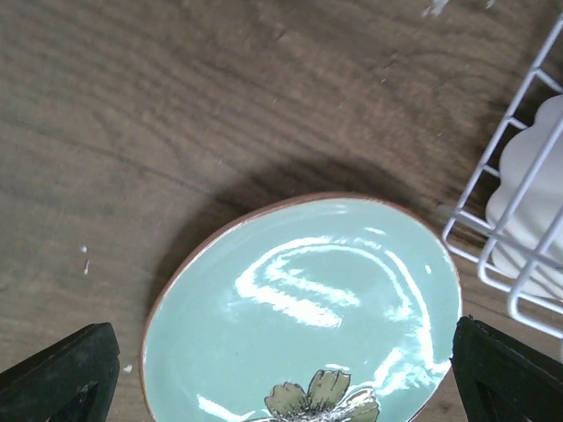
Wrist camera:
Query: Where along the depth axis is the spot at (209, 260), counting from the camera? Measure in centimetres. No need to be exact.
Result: approx. 18 centimetres
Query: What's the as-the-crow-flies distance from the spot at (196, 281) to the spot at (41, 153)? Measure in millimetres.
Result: approx. 94 millimetres
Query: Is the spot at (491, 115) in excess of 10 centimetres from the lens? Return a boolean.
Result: true
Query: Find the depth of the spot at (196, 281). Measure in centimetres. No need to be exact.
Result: approx. 18 centimetres
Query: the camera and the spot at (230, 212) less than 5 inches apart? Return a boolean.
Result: false
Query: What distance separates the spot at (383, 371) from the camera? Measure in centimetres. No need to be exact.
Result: approx. 25 centimetres
